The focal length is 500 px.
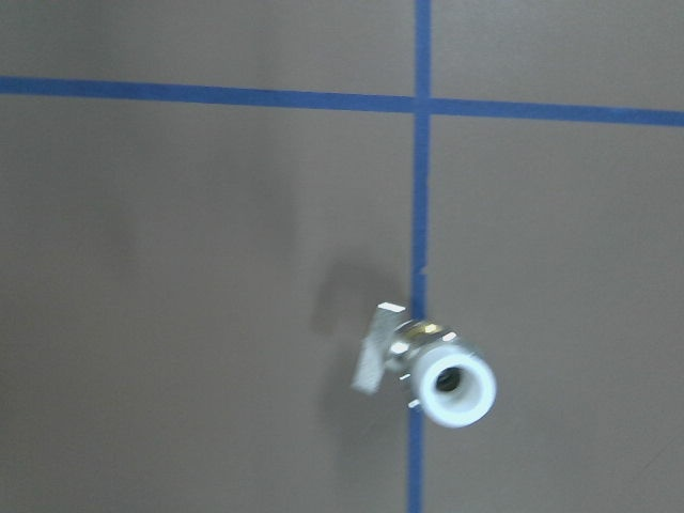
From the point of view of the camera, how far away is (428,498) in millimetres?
320

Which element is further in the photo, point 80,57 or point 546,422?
point 546,422

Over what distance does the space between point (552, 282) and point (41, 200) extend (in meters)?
0.318

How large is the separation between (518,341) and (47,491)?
30.9 centimetres

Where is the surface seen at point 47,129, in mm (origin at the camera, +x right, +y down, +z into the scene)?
(-174, -76, 292)

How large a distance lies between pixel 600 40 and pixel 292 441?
317 millimetres

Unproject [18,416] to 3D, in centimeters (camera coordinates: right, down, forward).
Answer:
(-19.7, 9.6, 30.0)

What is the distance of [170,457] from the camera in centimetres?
30.7

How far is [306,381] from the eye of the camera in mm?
310

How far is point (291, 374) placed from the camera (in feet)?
1.015

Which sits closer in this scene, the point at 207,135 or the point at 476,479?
the point at 207,135

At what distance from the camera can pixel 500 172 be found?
311 mm

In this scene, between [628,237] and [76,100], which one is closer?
[76,100]

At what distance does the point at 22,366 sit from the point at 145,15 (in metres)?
0.222

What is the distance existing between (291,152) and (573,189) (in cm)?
17.9

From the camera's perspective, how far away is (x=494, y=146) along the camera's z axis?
12.18 inches

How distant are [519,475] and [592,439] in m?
0.053

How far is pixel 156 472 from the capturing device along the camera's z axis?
30.7 cm

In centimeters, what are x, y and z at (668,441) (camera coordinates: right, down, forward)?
(21.8, 12.3, 32.9)

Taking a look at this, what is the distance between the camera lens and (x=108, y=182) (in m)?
0.296

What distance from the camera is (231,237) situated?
0.992 feet
